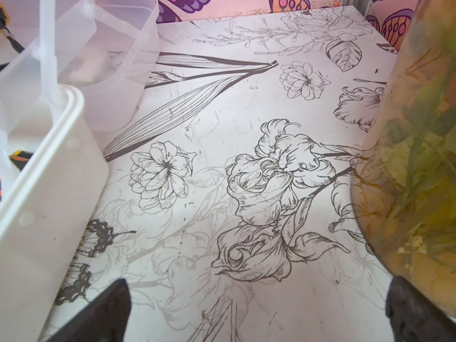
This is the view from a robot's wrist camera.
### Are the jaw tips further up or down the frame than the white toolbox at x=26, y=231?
down

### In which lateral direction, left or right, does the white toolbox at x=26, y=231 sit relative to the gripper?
left

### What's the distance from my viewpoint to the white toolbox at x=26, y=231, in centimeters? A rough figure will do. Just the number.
13

